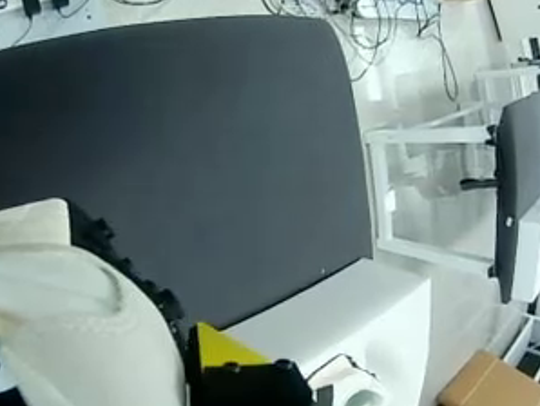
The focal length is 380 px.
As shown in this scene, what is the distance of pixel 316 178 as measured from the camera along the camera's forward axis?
0.558 metres

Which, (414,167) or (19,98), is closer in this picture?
(19,98)

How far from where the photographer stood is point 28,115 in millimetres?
334

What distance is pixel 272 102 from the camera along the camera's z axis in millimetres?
504

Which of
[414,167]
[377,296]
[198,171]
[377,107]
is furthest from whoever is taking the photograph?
[414,167]

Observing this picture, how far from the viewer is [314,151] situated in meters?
0.552

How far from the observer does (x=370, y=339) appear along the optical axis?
0.460m

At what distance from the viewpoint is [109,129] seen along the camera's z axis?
1.270ft

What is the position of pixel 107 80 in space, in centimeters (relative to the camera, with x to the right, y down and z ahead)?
(-17.4, -13.7, 38.0)

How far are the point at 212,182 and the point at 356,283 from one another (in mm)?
262

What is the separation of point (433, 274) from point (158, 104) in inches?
89.09

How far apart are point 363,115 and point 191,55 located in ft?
4.599

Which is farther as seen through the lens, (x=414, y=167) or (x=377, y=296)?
(x=414, y=167)

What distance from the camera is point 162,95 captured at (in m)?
0.417

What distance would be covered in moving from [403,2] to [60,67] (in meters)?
1.882

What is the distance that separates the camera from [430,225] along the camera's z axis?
206.1 centimetres

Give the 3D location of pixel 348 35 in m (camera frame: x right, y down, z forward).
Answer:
(0.399, -0.749, 1.622)

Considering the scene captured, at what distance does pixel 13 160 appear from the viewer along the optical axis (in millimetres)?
330

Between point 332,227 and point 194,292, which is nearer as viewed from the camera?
point 194,292

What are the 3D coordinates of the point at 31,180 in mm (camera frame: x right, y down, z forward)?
(-247, -23, 344)

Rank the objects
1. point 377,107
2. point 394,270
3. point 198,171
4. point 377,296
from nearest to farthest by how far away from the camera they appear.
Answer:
1. point 198,171
2. point 377,296
3. point 394,270
4. point 377,107

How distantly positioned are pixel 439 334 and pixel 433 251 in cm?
122.4
